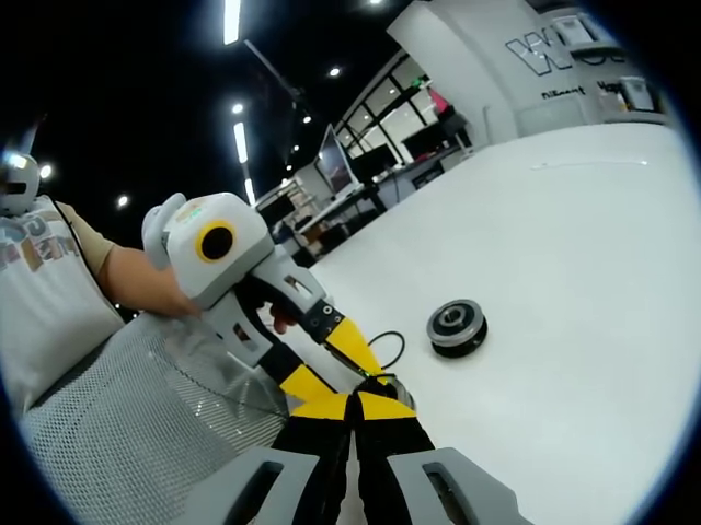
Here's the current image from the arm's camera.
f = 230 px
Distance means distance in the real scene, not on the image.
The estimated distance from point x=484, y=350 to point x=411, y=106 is 352.9 cm.
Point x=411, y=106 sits 254.7 cm from the camera.
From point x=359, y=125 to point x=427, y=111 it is 145.5 cm.
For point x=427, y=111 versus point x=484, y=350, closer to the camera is point x=484, y=350.
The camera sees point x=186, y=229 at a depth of 11.7 cm.
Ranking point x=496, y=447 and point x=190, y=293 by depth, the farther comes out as point x=190, y=293.
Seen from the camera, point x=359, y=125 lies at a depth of 347.1 cm.
